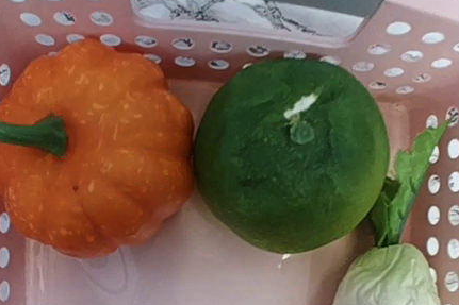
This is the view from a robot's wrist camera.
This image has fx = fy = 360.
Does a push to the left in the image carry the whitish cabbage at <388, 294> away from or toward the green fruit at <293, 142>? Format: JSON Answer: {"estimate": "toward"}
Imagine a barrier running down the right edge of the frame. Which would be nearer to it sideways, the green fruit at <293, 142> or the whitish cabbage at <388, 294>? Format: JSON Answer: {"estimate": "the whitish cabbage"}
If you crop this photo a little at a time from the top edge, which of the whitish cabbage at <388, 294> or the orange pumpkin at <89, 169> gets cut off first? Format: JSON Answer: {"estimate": "the orange pumpkin"}
